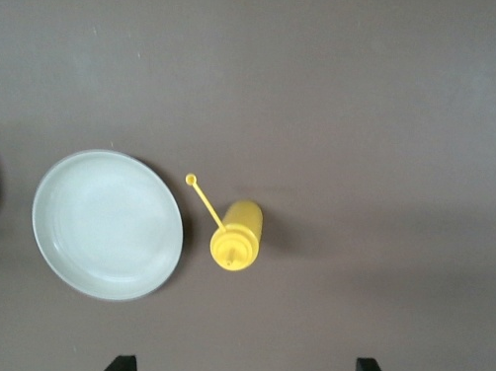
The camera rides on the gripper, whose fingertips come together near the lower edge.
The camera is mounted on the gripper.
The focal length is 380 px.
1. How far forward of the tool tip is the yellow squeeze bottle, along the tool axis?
Roughly 20.4 cm.
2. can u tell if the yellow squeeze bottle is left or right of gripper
Left.
